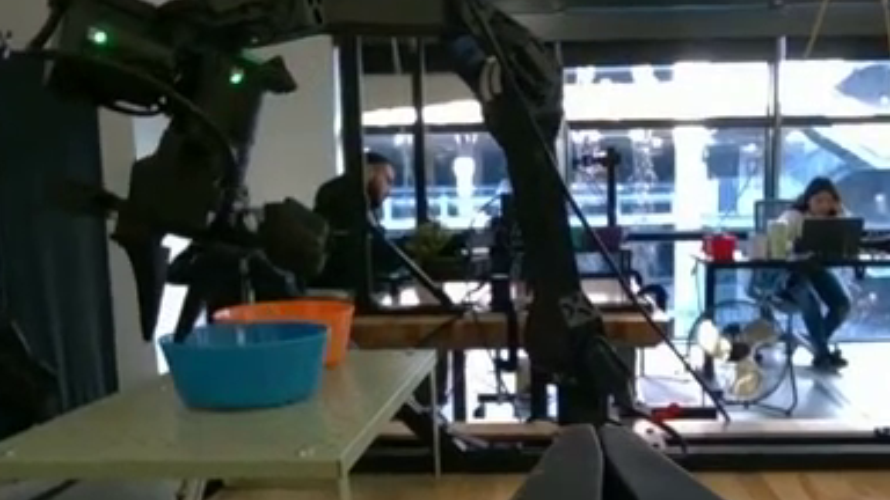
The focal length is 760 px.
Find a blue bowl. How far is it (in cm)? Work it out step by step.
Position in the image: (244, 366)
Edges: (171, 368), (321, 364)
Span in pixels = √((321 - 171)² + (368 - 364)²) = 150 px
True span ≈ 10.0 cm
Depth = focal length × true span / span in pixels = 760 × 10.0 / 150 = 50.7 cm
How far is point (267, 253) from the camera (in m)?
0.56
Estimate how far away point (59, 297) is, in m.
3.16
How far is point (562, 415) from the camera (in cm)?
79.5
